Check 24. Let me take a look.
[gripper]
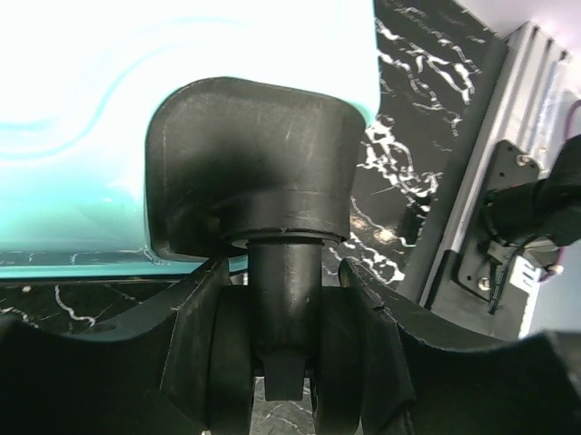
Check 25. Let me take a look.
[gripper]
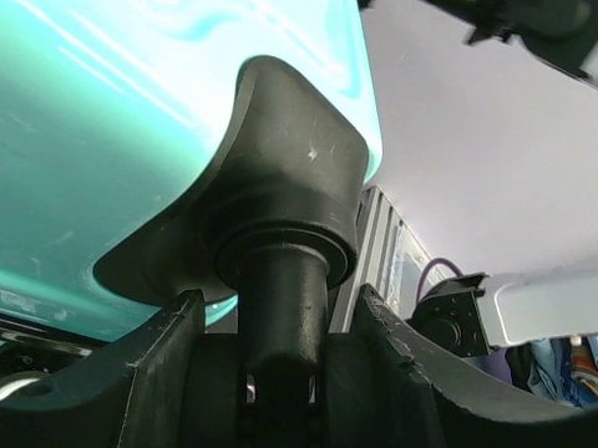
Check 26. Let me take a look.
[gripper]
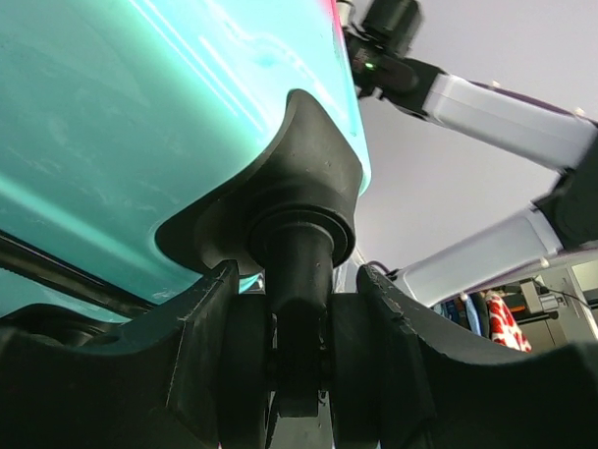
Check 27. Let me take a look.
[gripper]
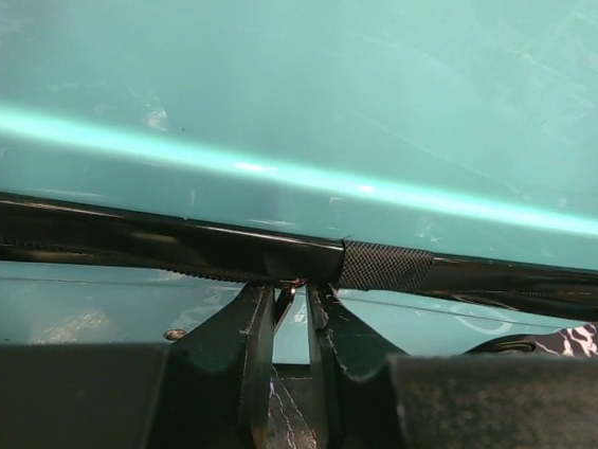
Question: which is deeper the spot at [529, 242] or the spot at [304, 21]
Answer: The spot at [529, 242].

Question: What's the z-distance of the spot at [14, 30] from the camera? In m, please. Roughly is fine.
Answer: 0.07 m.

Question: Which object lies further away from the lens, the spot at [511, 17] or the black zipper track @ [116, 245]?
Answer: The black zipper track @ [116, 245].

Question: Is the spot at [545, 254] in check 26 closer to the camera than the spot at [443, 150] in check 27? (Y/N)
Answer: N.

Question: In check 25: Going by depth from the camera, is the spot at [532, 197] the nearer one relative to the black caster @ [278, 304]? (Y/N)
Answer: N.

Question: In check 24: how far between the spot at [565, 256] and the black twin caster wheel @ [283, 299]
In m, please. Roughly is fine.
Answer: 0.50 m.

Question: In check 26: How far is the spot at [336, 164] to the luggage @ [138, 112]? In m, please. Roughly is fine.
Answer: 0.08 m.

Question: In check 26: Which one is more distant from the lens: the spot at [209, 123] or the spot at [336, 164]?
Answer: The spot at [336, 164].

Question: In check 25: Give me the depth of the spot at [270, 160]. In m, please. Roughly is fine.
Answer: 0.12 m.

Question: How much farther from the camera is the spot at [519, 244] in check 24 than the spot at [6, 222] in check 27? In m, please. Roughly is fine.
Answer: 0.28 m.

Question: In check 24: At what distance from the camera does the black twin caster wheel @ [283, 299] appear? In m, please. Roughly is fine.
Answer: 0.11 m.

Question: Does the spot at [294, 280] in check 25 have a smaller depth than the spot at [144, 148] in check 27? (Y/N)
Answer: N.

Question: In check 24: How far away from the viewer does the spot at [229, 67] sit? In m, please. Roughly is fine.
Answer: 0.10 m.

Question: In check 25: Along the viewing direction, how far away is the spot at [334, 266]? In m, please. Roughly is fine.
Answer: 0.13 m.

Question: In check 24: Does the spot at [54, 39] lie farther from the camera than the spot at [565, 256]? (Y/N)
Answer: N.

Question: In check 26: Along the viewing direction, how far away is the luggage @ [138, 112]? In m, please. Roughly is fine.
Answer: 0.12 m.

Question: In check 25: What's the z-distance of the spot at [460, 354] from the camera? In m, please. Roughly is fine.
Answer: 0.45 m.

